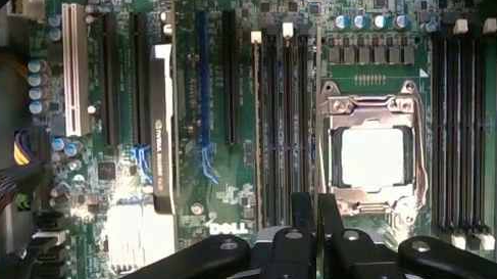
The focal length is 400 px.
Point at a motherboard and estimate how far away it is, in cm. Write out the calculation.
Location: (209, 85)
Endpoints: (33, 119), (494, 74)
Span in the image = √((494 − 33)² + (119 − 74)²) = 463 px
Physical span ≈ 31.9 cm
Depth = focal length × physical span / span in the image = 400 × 31.9 / 463 = 27.6 cm
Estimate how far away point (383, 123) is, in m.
0.275
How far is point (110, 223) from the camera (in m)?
0.265
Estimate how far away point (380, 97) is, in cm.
27.6
